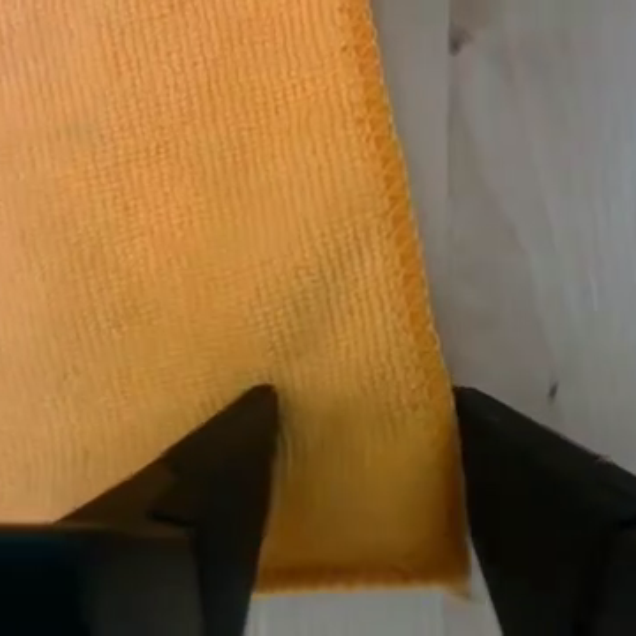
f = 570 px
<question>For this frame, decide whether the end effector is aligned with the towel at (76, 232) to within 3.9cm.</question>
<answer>no</answer>
